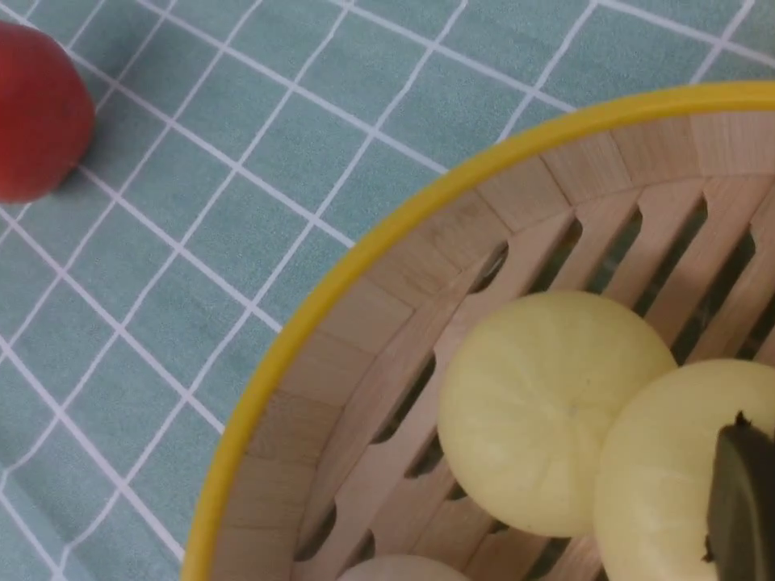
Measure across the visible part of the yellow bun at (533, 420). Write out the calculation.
Actual size ~ 5.3 cm
Opposite edges: (486, 511), (598, 296)
Size in the image = sqrt((598 - 486)**2 + (511 - 296)**2) = 242 px
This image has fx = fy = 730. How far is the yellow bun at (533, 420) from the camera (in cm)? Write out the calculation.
Depth = focal length * actual size / size in the image = 730 * 5.3 / 242 = 16.0 cm
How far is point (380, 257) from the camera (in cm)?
18.0
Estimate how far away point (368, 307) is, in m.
0.187
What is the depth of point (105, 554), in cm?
25.7
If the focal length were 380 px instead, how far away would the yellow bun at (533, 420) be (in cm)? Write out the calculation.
Depth = focal length * actual size / size in the image = 380 * 5.3 / 242 = 8.3 cm
